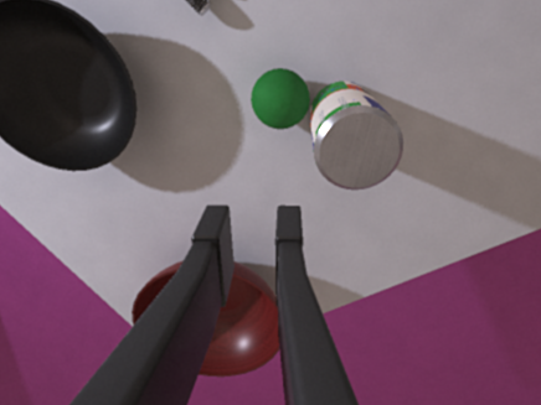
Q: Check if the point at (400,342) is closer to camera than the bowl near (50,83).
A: No
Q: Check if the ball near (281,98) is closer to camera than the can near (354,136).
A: No
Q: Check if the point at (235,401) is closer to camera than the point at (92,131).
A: No
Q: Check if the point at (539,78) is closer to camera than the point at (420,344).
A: Yes
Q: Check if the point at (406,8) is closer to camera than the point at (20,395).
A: Yes
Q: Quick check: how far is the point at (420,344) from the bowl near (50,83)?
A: It's about 1921 millimetres.
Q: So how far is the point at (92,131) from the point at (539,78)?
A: Around 466 millimetres.
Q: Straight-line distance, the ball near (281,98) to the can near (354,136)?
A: Best guess: 88 millimetres.
